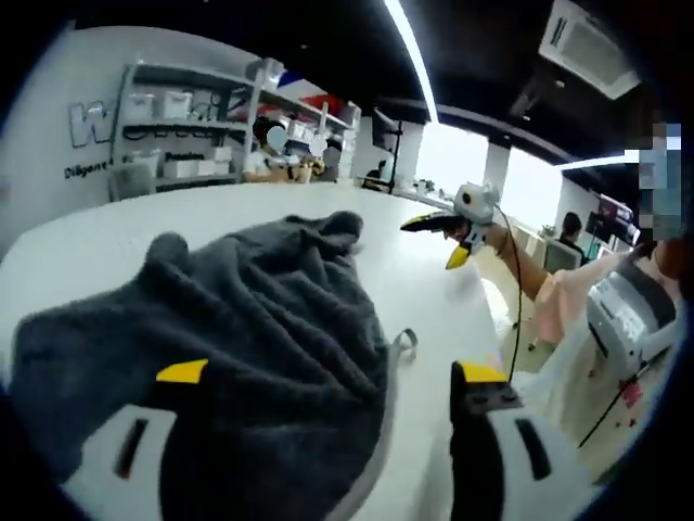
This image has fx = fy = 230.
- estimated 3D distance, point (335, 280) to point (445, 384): 7 in
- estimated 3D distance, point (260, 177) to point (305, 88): 133 in
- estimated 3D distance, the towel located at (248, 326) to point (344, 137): 206 in
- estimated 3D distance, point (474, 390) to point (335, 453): 4 in
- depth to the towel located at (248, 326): 7 in
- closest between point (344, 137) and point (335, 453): point (335, 453)
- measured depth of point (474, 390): 3 in
